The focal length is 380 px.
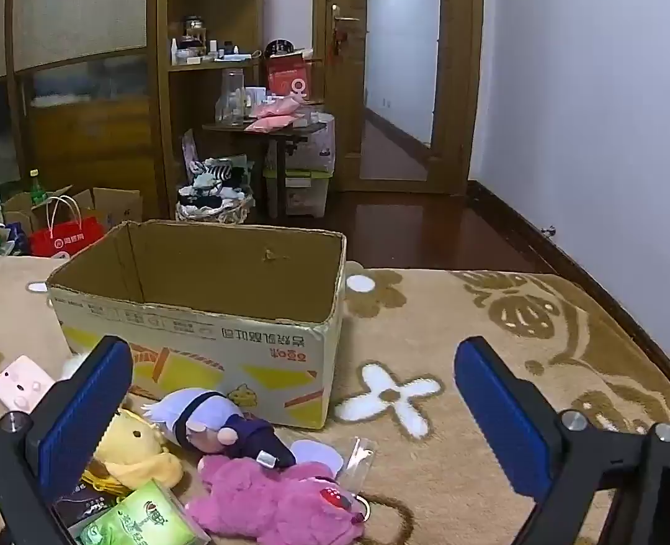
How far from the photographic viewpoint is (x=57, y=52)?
97.7cm

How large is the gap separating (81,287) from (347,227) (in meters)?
1.444

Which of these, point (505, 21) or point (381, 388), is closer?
point (381, 388)

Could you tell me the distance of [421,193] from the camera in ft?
7.068

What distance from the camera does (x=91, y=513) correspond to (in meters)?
0.182

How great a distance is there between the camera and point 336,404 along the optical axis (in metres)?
0.322

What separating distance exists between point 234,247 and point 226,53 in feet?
4.204

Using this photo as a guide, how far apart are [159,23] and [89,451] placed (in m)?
1.392

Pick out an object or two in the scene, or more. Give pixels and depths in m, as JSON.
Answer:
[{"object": "pink plush", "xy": [283, 506], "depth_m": 0.198}, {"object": "open cardboard box", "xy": [196, 295], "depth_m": 0.410}]

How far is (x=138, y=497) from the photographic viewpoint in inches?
7.52

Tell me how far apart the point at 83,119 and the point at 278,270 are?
1.395 m

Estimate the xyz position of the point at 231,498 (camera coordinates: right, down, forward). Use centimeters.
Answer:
(-5.9, 14.3, 20.3)

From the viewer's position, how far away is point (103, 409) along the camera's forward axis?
8.0 cm

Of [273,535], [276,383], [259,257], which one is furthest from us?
[259,257]

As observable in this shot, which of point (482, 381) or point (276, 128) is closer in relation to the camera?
point (482, 381)

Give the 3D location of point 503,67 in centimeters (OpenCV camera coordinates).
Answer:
(90.9, -102.0, 164.7)

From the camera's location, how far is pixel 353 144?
1.930m

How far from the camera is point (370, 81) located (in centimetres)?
181.9
